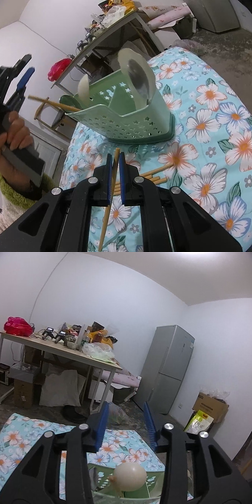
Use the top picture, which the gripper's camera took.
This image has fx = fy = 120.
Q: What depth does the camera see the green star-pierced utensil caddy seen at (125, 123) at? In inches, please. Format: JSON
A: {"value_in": 7.7}
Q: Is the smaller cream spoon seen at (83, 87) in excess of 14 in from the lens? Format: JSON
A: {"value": false}
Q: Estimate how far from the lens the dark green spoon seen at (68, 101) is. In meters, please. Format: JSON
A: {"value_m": 0.228}
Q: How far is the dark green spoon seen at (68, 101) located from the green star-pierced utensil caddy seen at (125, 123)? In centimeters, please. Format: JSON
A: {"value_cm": 13.4}
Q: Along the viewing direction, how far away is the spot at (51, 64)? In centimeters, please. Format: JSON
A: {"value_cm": 172.2}
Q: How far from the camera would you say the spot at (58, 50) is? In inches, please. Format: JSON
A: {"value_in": 74.4}
